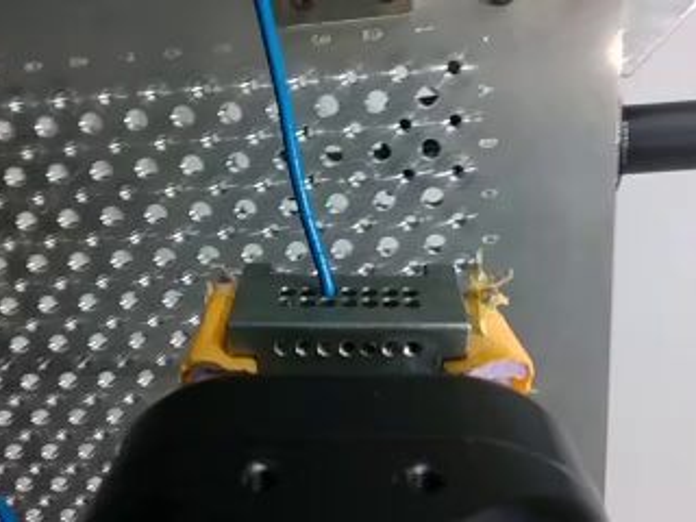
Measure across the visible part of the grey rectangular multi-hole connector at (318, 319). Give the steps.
True span ≈ 4.2 cm
Opposite edges: (231, 319), (466, 319)
Span in the image = 466 − 231 = 235 px
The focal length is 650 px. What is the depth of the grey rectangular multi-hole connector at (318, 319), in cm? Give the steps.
Distance = focal length × true span / span in the image = 650 × 4.2 / 235 = 11.6 cm
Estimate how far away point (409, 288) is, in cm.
12.5
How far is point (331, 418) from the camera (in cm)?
8.0
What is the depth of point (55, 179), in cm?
28.6
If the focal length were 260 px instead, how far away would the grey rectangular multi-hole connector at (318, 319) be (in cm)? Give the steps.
Distance = focal length × true span / span in the image = 260 × 4.2 / 235 = 4.6 cm
